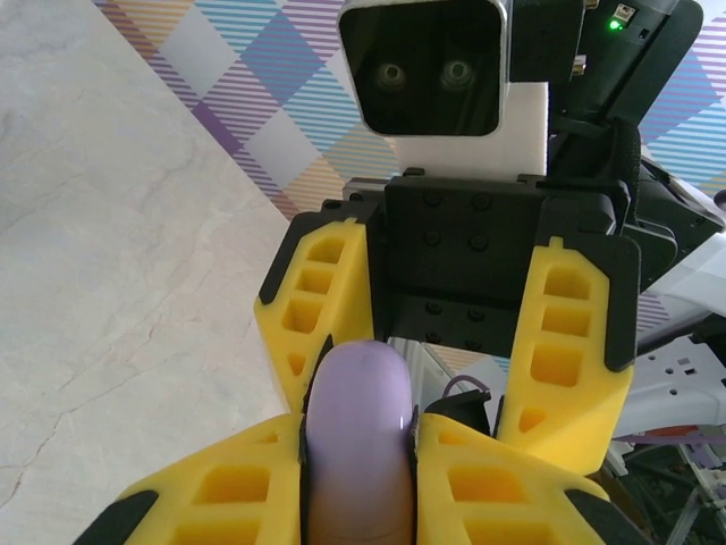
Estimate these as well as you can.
**Question:** Who's closer to the camera, the point at 715,328 or the pale lavender charging case @ 357,432?
**Answer:** Of the point at 715,328 and the pale lavender charging case @ 357,432, the shallower in depth is the pale lavender charging case @ 357,432.

**Question:** How far back from the lens is the point at 634,275?
**Answer:** The camera is separated from the point at 634,275 by 11 cm.

**Question:** Measure the straight-line distance from the point at 102,385 to the pale lavender charging case @ 357,432.
**Answer:** Between the point at 102,385 and the pale lavender charging case @ 357,432, the distance is 31 cm.

**Question:** how far away is the point at 221,233 from the camera in this shot
**Answer:** The point at 221,233 sits 51 cm from the camera.

